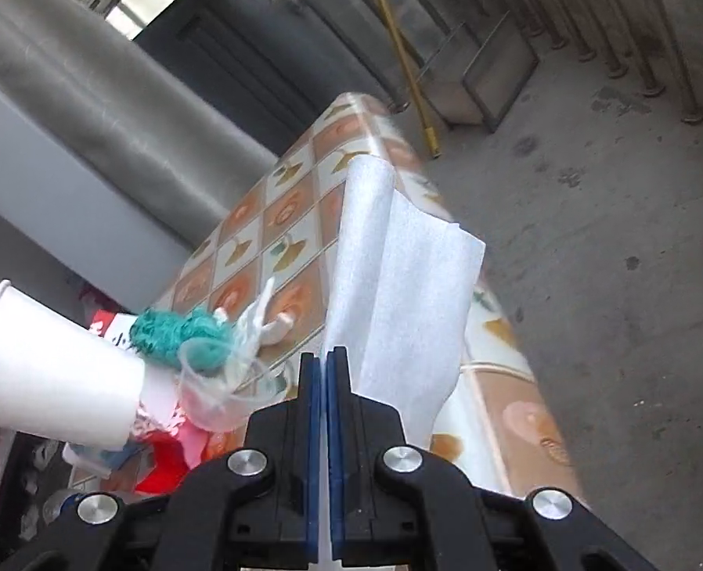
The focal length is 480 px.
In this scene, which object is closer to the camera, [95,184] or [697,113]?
[697,113]

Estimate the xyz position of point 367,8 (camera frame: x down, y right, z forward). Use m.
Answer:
(-0.972, 0.069, 1.507)

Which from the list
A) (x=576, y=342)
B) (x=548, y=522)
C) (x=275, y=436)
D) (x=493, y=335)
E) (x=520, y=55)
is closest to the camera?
(x=548, y=522)

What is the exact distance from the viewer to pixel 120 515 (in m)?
0.06

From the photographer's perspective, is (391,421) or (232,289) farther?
(232,289)

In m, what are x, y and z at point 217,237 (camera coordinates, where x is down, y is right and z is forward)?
(-0.074, -0.209, 0.733)

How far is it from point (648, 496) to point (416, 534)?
0.67 meters

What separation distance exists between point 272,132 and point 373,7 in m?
0.79

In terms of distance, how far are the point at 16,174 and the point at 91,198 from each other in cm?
23.0

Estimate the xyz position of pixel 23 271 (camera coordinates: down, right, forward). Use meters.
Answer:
(-0.045, -1.661, 2.047)

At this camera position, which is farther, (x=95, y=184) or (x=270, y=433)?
(x=95, y=184)

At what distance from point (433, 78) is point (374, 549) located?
4.545 ft

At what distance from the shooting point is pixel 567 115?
109.1cm

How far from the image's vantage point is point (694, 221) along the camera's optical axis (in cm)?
70.1

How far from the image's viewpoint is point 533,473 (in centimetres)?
24.0

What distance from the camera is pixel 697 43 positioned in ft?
2.23

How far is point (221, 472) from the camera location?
0.248 ft

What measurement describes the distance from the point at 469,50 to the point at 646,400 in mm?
1080

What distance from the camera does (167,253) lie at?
3.924ft

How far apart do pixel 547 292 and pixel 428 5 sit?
121.6 cm

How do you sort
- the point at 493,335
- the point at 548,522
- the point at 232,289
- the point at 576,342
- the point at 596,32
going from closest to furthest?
the point at 548,522, the point at 493,335, the point at 232,289, the point at 576,342, the point at 596,32

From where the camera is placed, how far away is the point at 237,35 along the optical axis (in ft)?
3.10

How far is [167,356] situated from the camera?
0.43m
